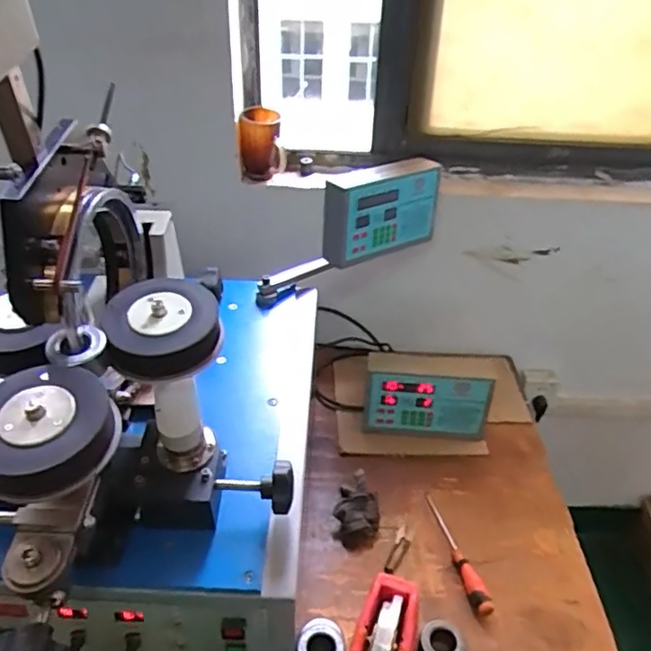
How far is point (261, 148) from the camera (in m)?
1.111
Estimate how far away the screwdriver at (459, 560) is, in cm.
94.2
